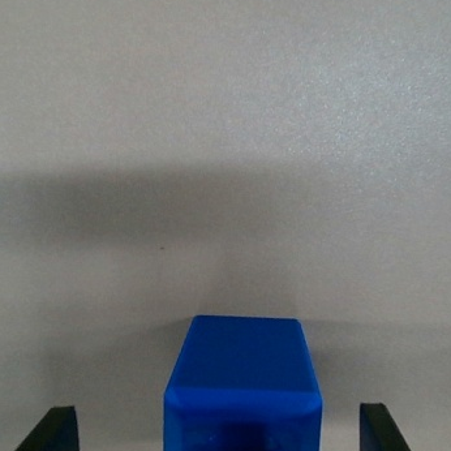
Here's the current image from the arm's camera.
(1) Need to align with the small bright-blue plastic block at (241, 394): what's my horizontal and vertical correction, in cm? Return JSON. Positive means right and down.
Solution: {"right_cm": 0.6, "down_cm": -0.7}
